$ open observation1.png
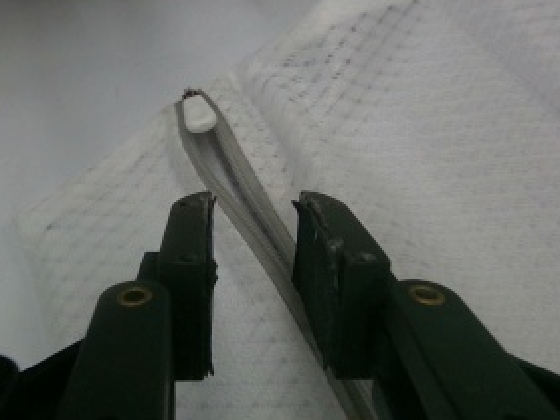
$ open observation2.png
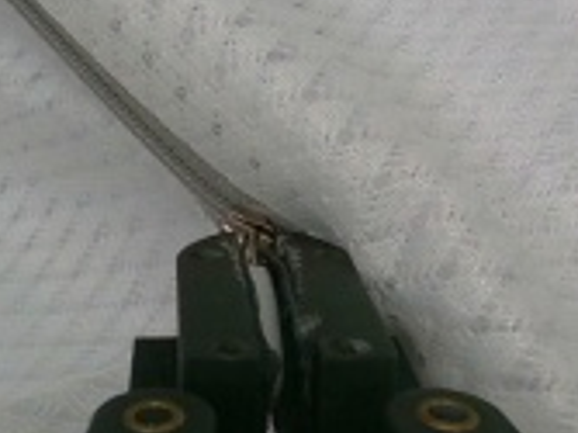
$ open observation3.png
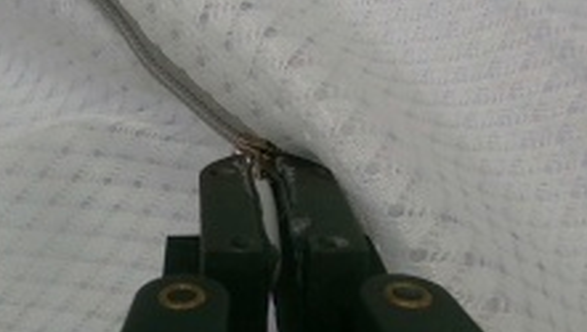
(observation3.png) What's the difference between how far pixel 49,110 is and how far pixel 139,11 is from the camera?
1.1 inches
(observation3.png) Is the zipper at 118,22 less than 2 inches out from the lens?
No
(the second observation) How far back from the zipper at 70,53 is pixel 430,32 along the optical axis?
0.8 inches
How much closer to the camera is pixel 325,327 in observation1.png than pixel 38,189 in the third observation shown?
1.6 inches
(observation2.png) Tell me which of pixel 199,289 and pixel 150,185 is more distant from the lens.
Pixel 150,185
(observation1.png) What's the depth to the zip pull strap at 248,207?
5.5 inches
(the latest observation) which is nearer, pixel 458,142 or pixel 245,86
Pixel 245,86
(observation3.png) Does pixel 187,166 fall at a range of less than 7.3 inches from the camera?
Yes
